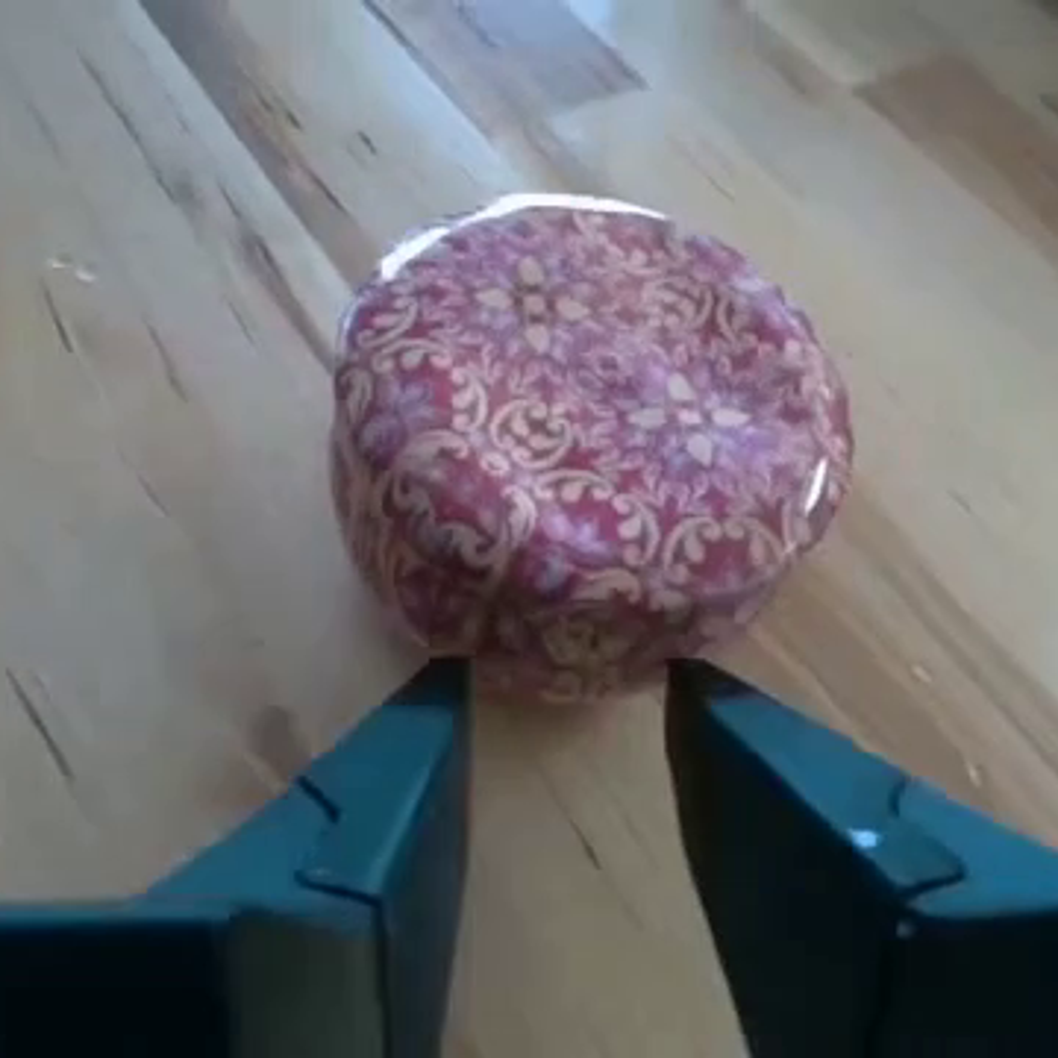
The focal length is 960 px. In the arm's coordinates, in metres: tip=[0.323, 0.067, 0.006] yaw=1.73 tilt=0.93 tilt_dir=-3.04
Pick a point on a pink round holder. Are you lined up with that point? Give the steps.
Pink round holder: pixel (598, 442)
Where the gripper would land if lowered vertically: (588, 693)
Offset right in the picture: about -0.002 m
Offset up in the picture: about 0.020 m
Picture right, in the arm's axes = (cos(yaw), sin(yaw)) = (cos(1.73), sin(1.73)) = (-0.159, 0.987)
Picture up, in the arm's axes = (-sin(yaw), cos(yaw)) = (-0.987, -0.159)
Move = offset right * picture right + offset up * picture up = -0.002 * (-0.159, 0.987) + 0.020 * (-0.987, -0.159) = (-0.019, -0.005) m
Goal = tip + move = (0.323, 0.067) + (-0.019, -0.005) = (0.304, 0.062) m
Length of the move = sqrt((-0.019)^2 + (-0.005)^2) = 0.01965 m
Lined up (within 0.02 m)? 0.01965 < 0.02, so yes
